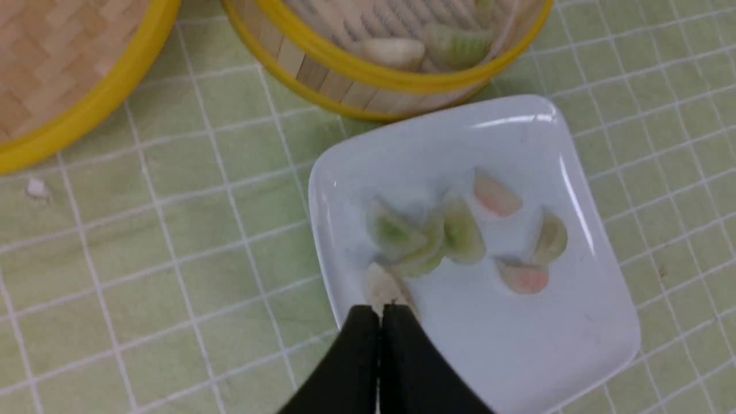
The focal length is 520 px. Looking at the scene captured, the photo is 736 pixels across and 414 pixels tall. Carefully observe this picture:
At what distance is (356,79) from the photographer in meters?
0.344

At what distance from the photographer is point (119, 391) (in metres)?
0.319

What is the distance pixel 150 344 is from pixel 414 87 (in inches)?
9.42

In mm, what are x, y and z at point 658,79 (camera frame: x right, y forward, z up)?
(283, 512, 131)

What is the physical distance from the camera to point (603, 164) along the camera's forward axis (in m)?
0.471

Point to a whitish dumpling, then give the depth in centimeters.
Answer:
(380, 284), 36.4 centimeters

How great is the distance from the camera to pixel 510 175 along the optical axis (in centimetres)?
43.1

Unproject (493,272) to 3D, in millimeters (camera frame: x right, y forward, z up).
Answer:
(97, 410, -47)

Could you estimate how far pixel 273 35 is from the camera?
0.344m

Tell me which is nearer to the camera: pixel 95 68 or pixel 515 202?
pixel 95 68

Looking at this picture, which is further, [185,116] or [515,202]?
[515,202]

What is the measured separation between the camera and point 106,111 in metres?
0.281

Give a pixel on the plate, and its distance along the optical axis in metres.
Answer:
(552, 351), 0.412 metres

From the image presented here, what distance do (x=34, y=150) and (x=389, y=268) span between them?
0.226m

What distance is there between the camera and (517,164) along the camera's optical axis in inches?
17.14

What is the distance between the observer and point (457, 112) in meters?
0.408

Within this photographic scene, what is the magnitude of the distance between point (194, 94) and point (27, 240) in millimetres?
141

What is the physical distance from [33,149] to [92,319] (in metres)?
0.112

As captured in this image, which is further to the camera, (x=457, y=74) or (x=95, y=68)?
(x=457, y=74)
